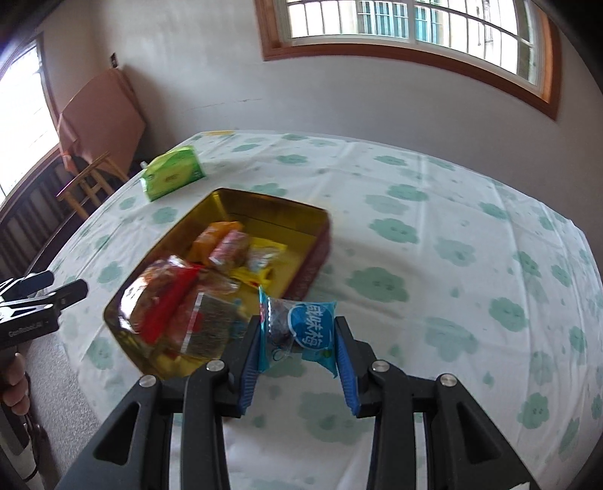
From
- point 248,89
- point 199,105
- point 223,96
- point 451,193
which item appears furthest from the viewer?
point 199,105

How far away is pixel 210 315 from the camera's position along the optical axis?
0.624ft

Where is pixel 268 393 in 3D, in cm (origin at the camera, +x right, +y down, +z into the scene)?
(-2.5, 11.7, 18.0)

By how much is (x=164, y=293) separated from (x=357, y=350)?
205mm

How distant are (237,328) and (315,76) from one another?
1225mm

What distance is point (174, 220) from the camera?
35.7cm

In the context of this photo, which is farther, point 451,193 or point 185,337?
point 451,193

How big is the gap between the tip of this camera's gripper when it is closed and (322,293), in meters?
0.114

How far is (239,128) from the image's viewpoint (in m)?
1.336

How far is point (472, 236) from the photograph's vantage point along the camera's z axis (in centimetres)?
26.6

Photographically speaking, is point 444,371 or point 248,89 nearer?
point 444,371

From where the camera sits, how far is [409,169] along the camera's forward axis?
1.274 feet

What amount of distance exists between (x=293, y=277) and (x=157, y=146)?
96.09 inches

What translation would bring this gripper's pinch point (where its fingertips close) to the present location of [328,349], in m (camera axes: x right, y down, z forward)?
(0.014, 0.006, -0.025)

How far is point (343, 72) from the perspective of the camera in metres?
0.827

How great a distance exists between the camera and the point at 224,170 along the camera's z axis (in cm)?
44.5

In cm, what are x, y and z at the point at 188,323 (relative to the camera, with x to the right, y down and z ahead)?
(-10.7, 6.2, 20.6)

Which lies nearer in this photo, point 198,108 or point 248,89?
point 248,89

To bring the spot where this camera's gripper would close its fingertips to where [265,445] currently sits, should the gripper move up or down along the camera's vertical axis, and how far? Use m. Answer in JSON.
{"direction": "down", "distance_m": 0.119}

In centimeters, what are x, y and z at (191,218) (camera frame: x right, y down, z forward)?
(-13.9, -5.6, 28.1)

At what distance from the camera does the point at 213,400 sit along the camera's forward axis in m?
0.060

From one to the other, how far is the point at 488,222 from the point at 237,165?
49.5 centimetres

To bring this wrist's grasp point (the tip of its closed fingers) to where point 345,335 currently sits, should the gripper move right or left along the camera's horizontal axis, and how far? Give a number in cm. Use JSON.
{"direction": "right", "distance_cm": 2.0}

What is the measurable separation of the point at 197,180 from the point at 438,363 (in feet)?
1.661

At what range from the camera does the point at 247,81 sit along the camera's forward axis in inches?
41.33

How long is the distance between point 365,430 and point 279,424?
0.240ft

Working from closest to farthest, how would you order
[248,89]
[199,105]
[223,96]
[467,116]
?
1. [467,116]
2. [248,89]
3. [223,96]
4. [199,105]
